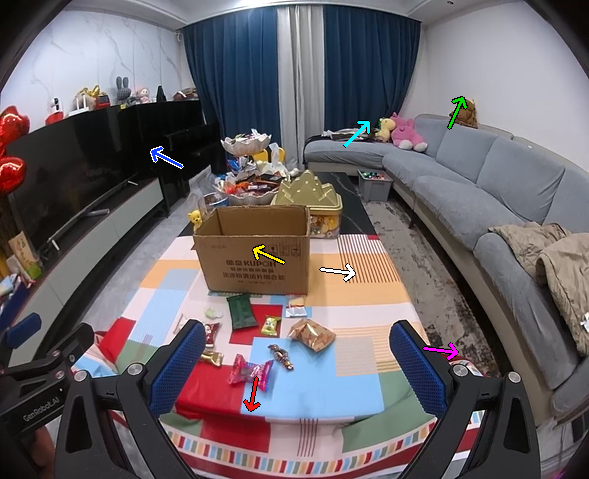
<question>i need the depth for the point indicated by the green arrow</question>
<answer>1447 mm</answer>
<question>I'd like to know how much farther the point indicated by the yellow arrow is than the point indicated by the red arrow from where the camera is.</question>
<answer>137 mm</answer>
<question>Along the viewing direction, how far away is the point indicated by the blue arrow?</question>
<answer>1542 mm</answer>
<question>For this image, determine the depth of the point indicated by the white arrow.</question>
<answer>561 mm</answer>
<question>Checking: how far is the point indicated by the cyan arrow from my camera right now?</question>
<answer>2475 mm</answer>
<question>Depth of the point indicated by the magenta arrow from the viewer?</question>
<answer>719 mm</answer>
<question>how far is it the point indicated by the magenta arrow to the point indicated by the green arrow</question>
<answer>2388 mm</answer>
